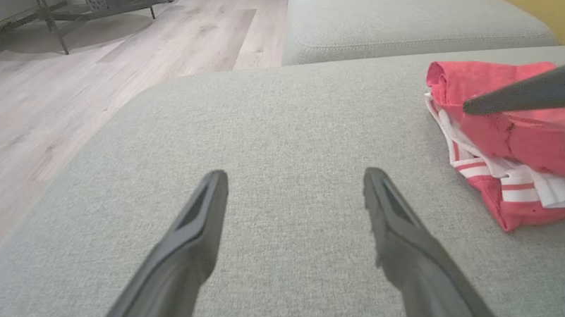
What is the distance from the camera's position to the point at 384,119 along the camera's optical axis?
336mm

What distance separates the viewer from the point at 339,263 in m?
0.22

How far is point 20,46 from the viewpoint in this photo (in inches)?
81.71

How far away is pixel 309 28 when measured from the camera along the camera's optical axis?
29.31 inches

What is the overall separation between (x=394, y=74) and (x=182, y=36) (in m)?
1.80

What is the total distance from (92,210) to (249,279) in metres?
0.16

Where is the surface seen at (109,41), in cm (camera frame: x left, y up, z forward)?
(100.7, 68.6, 200.4)

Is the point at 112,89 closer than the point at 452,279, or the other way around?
the point at 452,279

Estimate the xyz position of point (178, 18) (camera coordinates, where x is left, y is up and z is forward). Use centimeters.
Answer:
(69.7, 94.5, 230.6)

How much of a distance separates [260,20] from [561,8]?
1702mm

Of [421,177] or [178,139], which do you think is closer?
[421,177]

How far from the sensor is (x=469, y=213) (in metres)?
0.24

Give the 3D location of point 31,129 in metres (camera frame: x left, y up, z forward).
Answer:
(0.882, 0.101, 1.213)

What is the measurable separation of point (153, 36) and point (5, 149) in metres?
1.13

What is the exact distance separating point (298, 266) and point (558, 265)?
161 mm

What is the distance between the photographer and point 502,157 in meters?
0.24

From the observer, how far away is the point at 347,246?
23.1cm

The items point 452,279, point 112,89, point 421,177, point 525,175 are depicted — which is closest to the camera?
point 452,279

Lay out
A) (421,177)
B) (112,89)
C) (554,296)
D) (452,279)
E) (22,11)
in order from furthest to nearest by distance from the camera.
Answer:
(22,11), (112,89), (421,177), (554,296), (452,279)

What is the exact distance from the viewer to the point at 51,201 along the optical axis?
324 mm

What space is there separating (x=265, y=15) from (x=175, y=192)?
2.13 metres

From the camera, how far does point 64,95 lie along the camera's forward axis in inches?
56.23

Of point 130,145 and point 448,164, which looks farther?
point 130,145
